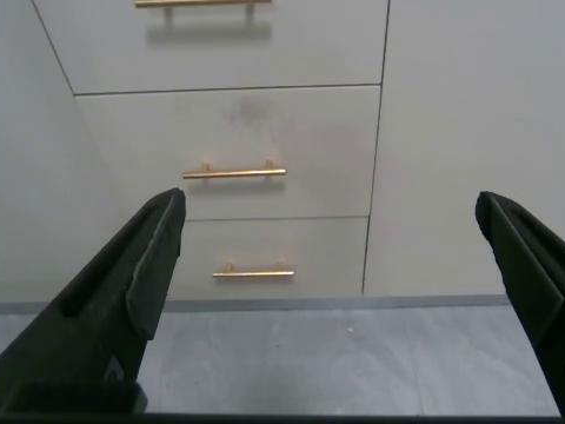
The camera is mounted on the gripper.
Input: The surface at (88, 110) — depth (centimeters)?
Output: Estimated at 53.6 cm.
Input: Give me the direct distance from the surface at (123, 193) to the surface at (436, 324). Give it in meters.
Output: I'd say 0.621 m.
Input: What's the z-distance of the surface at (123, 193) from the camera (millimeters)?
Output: 637 mm from the camera.
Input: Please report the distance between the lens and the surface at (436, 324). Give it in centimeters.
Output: Around 73.9 cm.
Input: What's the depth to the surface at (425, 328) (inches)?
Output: That's 28.9 in.
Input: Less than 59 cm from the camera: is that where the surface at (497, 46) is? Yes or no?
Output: yes
